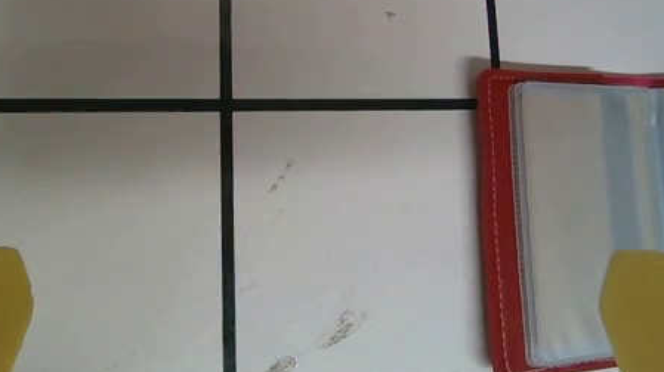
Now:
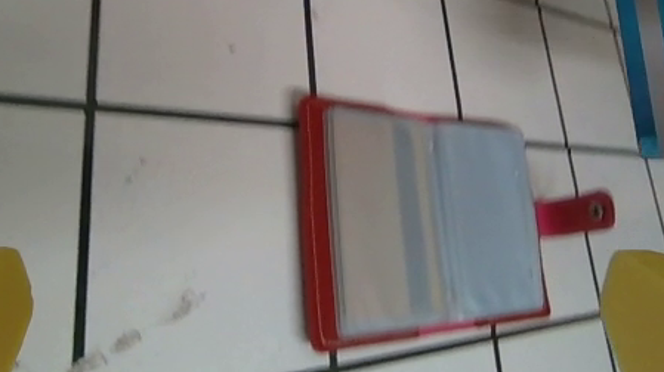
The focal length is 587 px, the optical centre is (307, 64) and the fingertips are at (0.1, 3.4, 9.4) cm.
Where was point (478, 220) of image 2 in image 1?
out of view
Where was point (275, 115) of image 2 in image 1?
[448, 96]
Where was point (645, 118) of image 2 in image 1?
out of view
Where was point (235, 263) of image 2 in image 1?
[402, 277]
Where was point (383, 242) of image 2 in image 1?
[587, 249]
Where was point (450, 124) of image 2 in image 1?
out of view
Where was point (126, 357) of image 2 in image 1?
out of view
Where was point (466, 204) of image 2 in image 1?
out of view
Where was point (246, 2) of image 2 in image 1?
out of view
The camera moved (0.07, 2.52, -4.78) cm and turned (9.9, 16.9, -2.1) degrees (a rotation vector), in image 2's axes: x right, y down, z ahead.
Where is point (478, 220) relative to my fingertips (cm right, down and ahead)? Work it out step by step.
In image 1: out of view, so can't triangulate
Estimated depth ≈ 29.5 cm
Right of the camera = (x − centre x) × depth ÷ focal length = (478 − 307) × 29.5 ÷ 587 = 8.6 cm
Down from the camera = (y − centre y) × depth ÷ focal length = (220 − 64) × 29.5 ÷ 587 = 7.8 cm
From the fingertips = (right, down, depth) − fingertips = (8.6, 7.8, 29.5) − (0.1, 3.4, 9.4) = (8.5, 4.4, 20.1) cm
Between the fingers? no
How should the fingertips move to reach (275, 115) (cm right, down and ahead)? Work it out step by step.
In image 1: (448, 96)
Lens distortion: small
Without the rotation = (448, 96) rotated by (-9.9, -16.9, 2.1) degrees = (270, 200)
Parallax in y = 200 − 115 = 85 px
Pixels from centre = 200 − 64 = 136 px
Depth = (focal length × move down − pixels from centre × move ahead) ÷ parallax = (587 × 2.52 − 136 × (-4.78)) ÷ 85 = (1479.24 − (-650.08)) ÷ 85 = 2129.32 ÷ 85 = 25.1 cm
Right of the camera = (x − centre x) × depth ÷ focal length = (275 − 307) × 25.1 ÷ 587 = -1.4 cm
Down from the camera = (y − centre y) × depth ÷ focal length = (115 − 64) × 25.1 ÷ 587 = 2.2 cm
From the fingertips = (right, down, depth) − fingertips = (-1.4, 2.2, 25.1) − (0.1, 3.4, 9.4) = (-1.5, -1.2, 15.7) cm
Between the fingers? no
